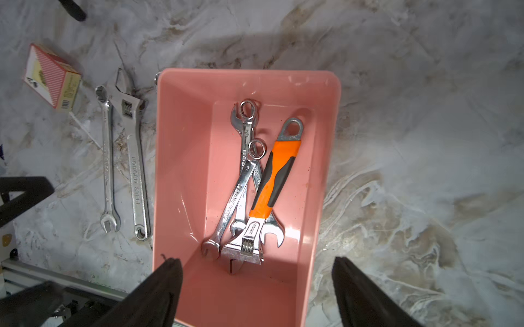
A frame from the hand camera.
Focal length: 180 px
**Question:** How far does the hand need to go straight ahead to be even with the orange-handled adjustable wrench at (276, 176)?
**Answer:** 11.6 cm.

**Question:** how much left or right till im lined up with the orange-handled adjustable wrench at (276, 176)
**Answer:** 1.9 cm to the right.

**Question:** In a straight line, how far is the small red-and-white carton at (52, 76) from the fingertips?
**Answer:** 43.0 cm.

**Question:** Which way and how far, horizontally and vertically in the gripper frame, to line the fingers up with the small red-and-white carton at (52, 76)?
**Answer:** 33.6 cm to the left, then 7.2 cm up.

